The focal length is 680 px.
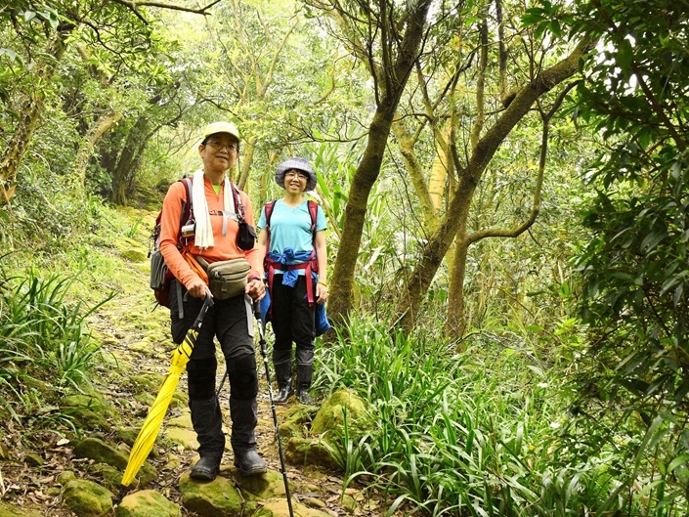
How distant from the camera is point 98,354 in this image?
5.46 m

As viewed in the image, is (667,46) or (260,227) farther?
(260,227)

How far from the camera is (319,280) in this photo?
5.17 metres

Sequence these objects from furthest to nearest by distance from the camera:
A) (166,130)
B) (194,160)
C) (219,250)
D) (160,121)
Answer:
(194,160)
(166,130)
(160,121)
(219,250)

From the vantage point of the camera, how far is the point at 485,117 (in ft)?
23.5

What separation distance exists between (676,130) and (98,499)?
10.0 feet

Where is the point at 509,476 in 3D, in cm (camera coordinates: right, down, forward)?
(82, 108, 348)

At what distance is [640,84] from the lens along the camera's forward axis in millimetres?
2595

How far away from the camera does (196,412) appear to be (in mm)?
3808

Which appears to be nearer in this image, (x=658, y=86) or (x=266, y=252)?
(x=658, y=86)

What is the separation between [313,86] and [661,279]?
1351 cm

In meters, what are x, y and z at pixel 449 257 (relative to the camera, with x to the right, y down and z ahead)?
(1.29, -0.02, 8.54)

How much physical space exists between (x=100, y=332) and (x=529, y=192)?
533cm

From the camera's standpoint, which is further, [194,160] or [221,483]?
[194,160]

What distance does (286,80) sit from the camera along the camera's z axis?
17.9 m

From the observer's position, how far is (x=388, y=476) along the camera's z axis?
403 centimetres

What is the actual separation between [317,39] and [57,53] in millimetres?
6264

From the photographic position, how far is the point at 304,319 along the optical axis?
17.1ft

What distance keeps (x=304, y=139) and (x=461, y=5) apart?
3650 millimetres

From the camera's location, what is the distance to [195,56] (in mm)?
18516

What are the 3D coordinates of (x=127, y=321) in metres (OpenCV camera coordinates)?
(-2.47, 0.71, 7.74)

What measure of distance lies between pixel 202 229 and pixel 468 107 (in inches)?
218

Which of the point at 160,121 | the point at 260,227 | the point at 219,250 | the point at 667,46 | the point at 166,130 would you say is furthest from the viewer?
the point at 166,130
